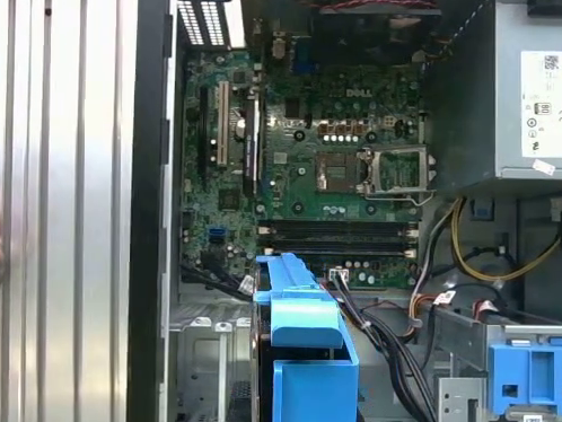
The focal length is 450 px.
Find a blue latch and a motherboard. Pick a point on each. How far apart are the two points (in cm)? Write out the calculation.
Blue latch: pixel (560, 375), depth ≈ 30.3 cm
Motherboard: pixel (306, 158), depth ≈ 46.5 cm
Difference in the image plane ≈ 23.5 cm
Depth difference = 46.5 - 30.3 = 16.2 cm
Straight-line distance = √(difference in the image plane² + depth difference²) = √(23.5² + 16.2²) = 28.5 cm
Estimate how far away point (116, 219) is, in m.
0.484
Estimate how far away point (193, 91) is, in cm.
46.8
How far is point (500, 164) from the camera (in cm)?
32.1
